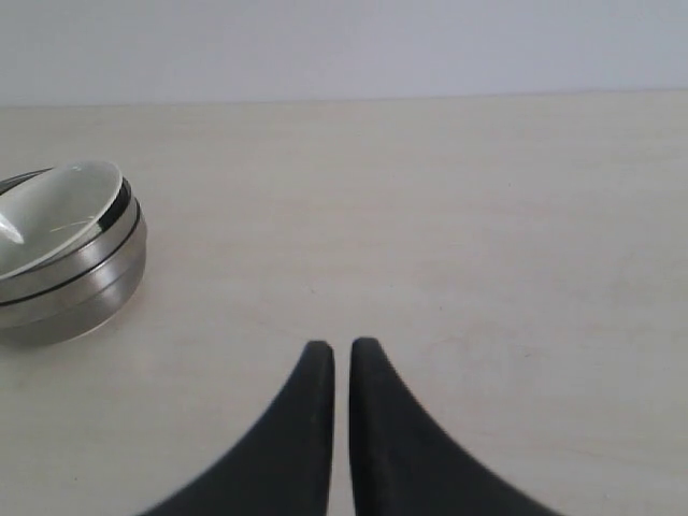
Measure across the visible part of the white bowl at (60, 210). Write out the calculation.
Physical span ~ 13.2 cm
Edges: (73, 163), (73, 338)
Span in pixels = 338 - 163 = 175 px
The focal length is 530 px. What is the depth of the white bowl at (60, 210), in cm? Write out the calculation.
Depth = focal length * physical span / span in pixels = 530 * 13.2 / 175 = 40.0 cm
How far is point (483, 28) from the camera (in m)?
0.599
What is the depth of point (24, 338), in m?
0.340
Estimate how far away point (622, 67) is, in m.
0.604
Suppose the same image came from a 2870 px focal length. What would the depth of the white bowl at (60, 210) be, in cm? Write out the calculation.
Depth = focal length * physical span / span in pixels = 2870 * 13.2 / 175 = 216.5 cm
